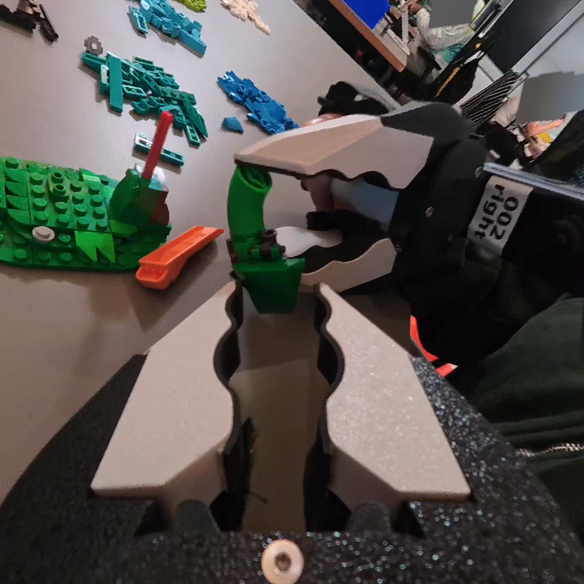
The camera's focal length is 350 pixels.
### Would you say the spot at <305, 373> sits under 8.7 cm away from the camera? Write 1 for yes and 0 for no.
0

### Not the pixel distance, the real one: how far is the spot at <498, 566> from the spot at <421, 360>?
approx. 4.9 cm

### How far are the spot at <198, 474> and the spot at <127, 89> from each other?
approx. 28.3 cm

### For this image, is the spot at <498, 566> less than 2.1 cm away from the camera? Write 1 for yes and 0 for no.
0

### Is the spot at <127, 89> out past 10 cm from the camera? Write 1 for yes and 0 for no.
1

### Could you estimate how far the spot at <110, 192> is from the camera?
approx. 18.3 cm

